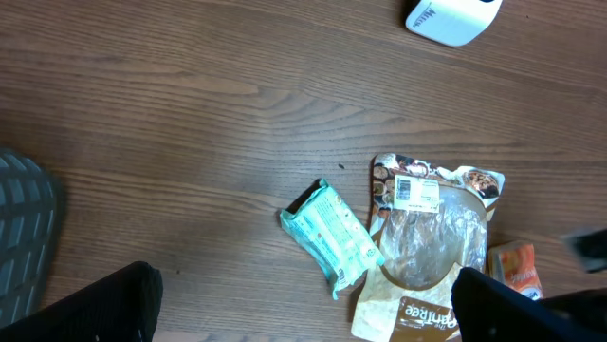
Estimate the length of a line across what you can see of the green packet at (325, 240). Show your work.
True span ≈ 6.6 cm
Edges: (309, 253), (356, 218)
Span in the image = √((356 - 309)² + (253 - 218)²) = 59 px
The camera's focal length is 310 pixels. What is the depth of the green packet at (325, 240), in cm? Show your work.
Depth = focal length × true span / span in the image = 310 × 6.6 / 59 = 34.7 cm
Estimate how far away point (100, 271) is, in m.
0.320
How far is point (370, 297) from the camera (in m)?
0.352
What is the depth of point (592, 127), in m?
0.449
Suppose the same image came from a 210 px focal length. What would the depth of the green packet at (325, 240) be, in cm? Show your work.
Depth = focal length × true span / span in the image = 210 × 6.6 / 59 = 23.5 cm
